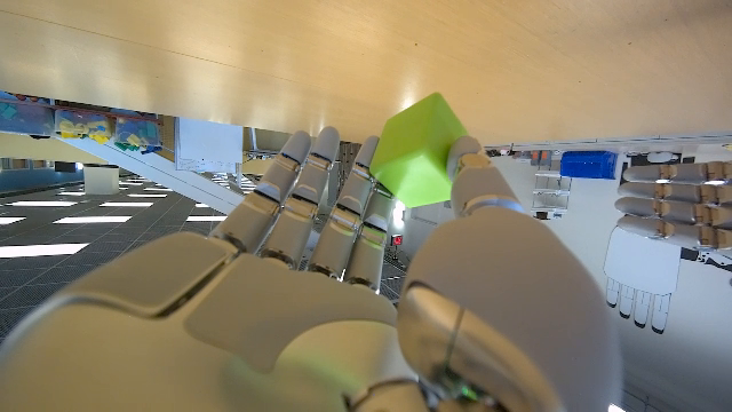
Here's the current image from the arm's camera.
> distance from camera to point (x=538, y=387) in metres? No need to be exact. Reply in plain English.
The depth is 0.05 m.
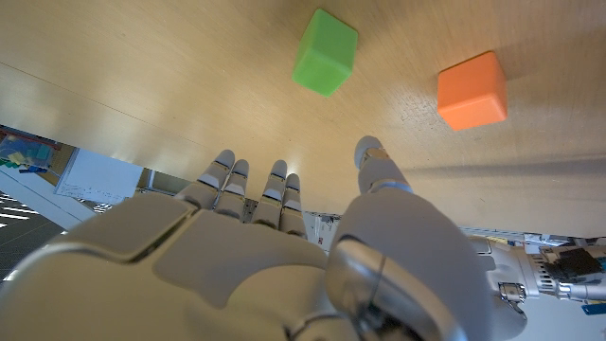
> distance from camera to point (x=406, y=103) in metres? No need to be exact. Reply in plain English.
The depth is 0.26 m.
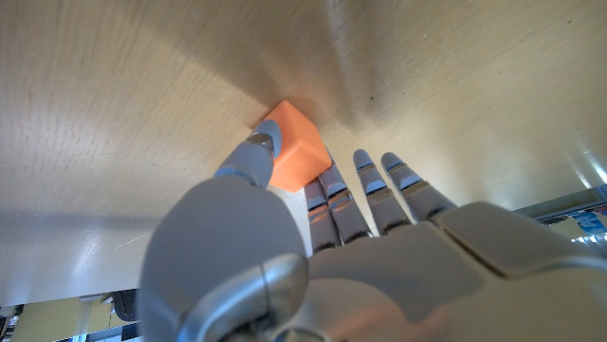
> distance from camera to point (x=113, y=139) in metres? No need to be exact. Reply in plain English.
The depth is 0.15 m.
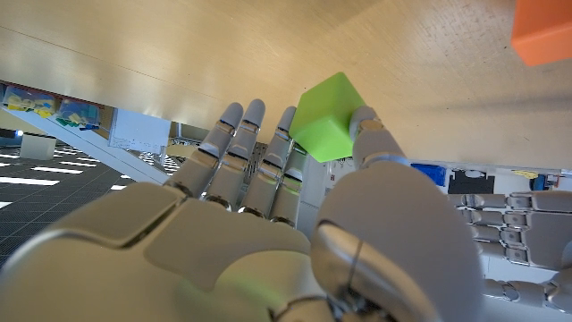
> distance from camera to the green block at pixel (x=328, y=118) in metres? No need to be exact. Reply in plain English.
The depth is 0.14 m.
